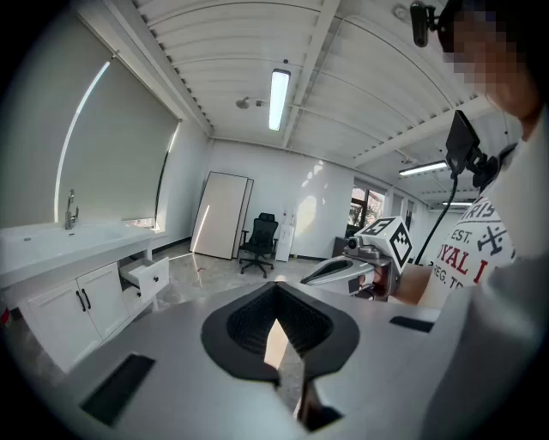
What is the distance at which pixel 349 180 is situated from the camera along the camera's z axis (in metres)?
3.349

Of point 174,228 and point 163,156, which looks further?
point 174,228

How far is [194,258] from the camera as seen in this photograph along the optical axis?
2.177 m

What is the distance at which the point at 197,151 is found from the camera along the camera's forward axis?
2.643m

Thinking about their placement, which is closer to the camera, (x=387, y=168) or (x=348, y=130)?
(x=348, y=130)

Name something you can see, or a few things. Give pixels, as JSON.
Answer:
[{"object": "open drawer", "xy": [147, 278]}]

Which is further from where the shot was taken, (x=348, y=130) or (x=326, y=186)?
(x=326, y=186)

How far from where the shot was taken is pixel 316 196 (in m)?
3.257

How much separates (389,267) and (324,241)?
3442 mm

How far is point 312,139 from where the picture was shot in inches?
106.95

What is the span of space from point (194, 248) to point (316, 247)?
2.920m

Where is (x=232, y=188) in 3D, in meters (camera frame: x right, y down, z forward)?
(-0.961, -0.680, 2.751)

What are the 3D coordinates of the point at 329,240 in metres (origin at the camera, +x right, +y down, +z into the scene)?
(1.488, 0.573, 3.358)

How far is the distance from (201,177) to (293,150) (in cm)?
248.2

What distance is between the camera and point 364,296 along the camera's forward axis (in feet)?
0.523

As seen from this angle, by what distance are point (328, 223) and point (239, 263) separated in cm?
244.7

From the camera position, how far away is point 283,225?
9.839 feet

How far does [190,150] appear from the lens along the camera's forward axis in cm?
238.3
